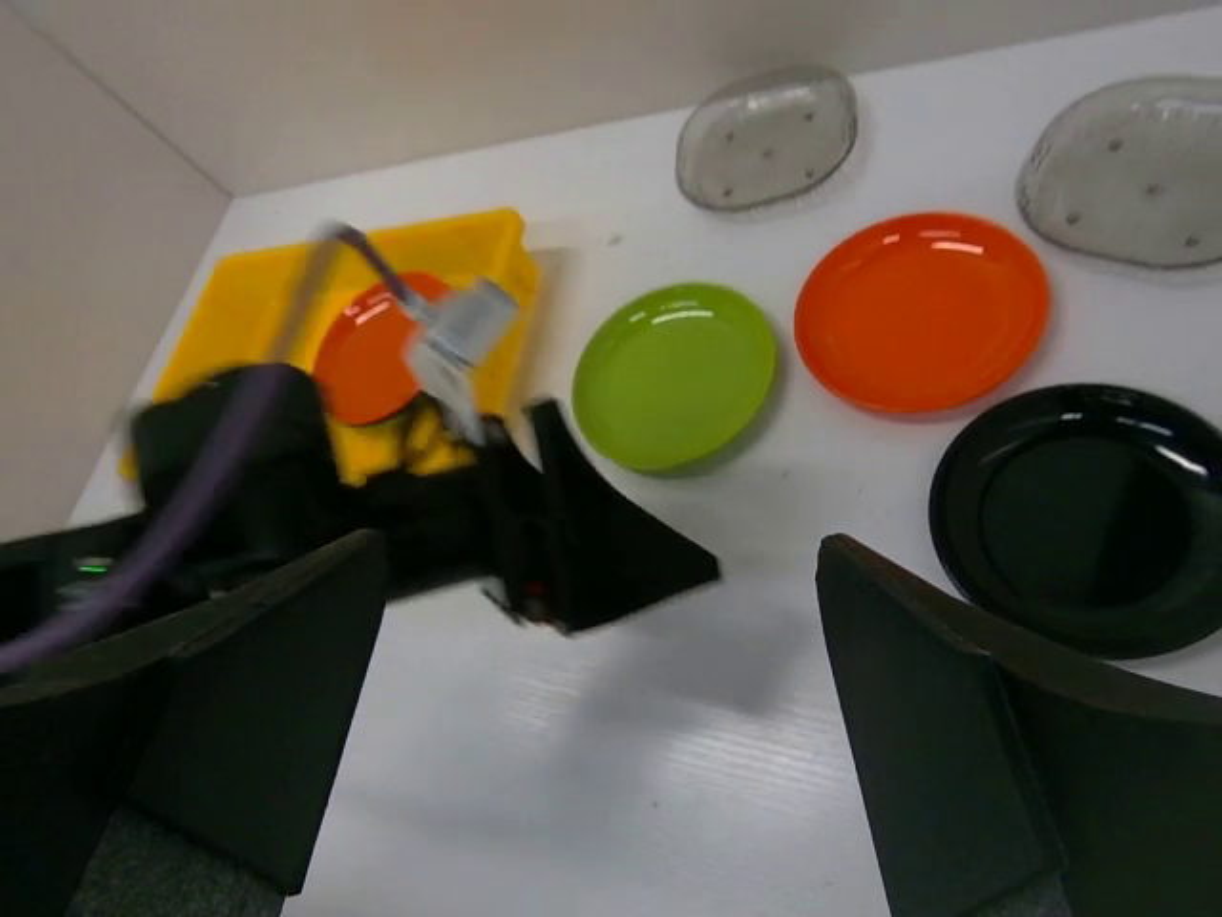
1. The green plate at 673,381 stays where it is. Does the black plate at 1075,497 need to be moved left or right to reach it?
left
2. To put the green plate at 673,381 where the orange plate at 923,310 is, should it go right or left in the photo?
right
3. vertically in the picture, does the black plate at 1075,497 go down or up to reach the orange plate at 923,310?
up
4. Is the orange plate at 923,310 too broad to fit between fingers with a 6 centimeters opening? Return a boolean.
true
